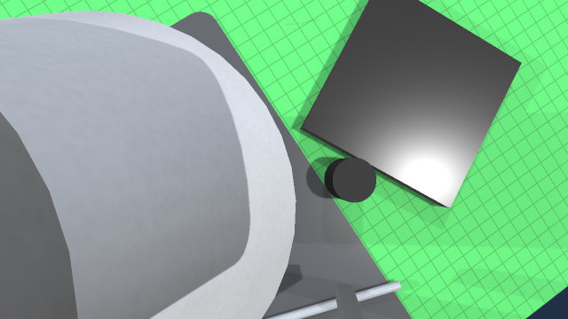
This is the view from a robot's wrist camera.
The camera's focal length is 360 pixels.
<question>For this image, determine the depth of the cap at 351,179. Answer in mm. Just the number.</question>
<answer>165</answer>
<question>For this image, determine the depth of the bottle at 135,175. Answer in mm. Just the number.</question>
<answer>25</answer>
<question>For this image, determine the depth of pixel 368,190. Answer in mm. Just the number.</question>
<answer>166</answer>
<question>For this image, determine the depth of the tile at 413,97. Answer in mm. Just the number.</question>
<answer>178</answer>
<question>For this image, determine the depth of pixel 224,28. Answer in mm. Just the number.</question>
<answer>177</answer>
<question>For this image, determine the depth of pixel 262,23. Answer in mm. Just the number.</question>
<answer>179</answer>
